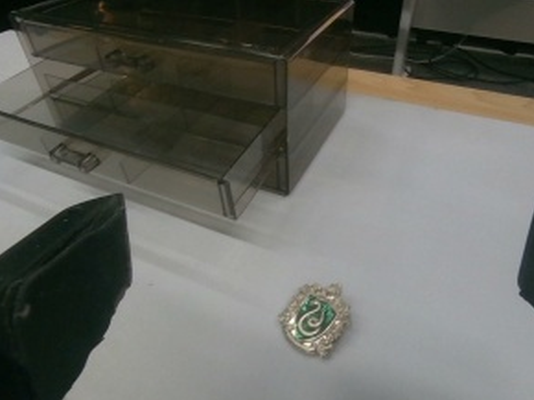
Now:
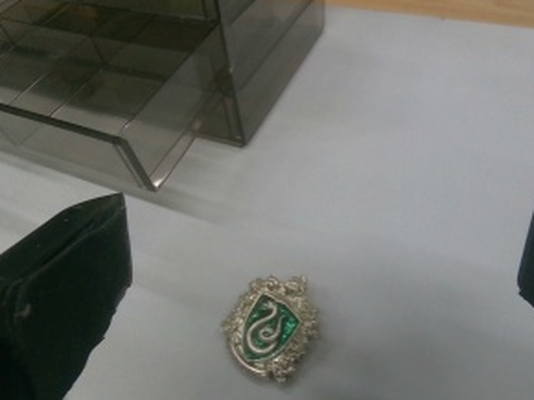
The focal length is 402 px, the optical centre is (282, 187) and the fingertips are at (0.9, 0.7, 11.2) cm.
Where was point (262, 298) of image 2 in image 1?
[309, 297]
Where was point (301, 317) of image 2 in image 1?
[337, 311]
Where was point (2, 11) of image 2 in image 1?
[113, 86]
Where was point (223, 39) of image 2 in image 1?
[286, 119]
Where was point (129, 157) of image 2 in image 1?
[227, 194]
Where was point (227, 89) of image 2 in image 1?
[282, 152]
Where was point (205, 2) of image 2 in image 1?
[277, 94]
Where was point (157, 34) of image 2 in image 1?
[235, 111]
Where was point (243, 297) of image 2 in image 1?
[295, 297]
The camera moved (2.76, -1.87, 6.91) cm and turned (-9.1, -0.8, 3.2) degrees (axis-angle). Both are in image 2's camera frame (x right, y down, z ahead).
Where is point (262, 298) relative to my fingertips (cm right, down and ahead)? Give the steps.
Same point in image 1: (309, 297)
Lens distortion: small
With the camera's turn undone = (309, 297) rotated by (9.1, 0.8, -3.2) degrees = (318, 229)
Disparity in y = 229 - 298 = -69 px
Pixels from centre = 229 - 187 = 42 px
Depth = (focal length * move down - pixels from centre * move ahead) / disparity = (402 * (-1.87) - 42 * 6.91) / (-69) = (-751.74 - 290.22) / (-69) = -1041.96 / (-69) = 15.1 cm
Right of the camera = (x - centre x) * depth / focal length = (262 - 282) * 15.1 / 402 = -0.8 cm
Down from the camera = (y - centre y) * depth / focal length = (298 - 187) * 15.1 / 402 = 4.2 cm
Offset = (right, down, depth) - fingertips = (-0.8, 4.2, 15.1) - (0.9, 0.7, 11.2) = (-1.7, 3.5, 3.9) cm
If I closed now, would that point be between the fingertips? no
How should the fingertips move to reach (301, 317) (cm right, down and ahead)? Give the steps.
Same point in image 1: (337, 311)
Lens distortion: small
With the camera's turn undone = (337, 311) rotated by (9.1, 0.8, -3.2) degrees = (346, 241)
Disparity in y = 241 - 317 = -76 px
Pixels from centre = 241 - 187 = 54 px
Depth = (focal length * move down - pixels from centre * move ahead) / disparity = (402 * (-1.87) - 54 * 6.91) / (-76) = (-751.74 - 373.14) / (-76) = -1124.88 / (-76) = 14.8 cm
Right of the camera = (x - centre x) * depth / focal length = (301 - 282) * 14.8 / 402 = 0.7 cm
Down from the camera = (y - centre y) * depth / focal length = (317 - 187) * 14.8 / 402 = 4.8 cm
Offset = (right, down, depth) - fingertips = (0.7, 4.8, 14.8) - (0.9, 0.7, 11.2) = (-0.2, 4.1, 3.6) cm
If I closed now, would that point be between the fingertips? no
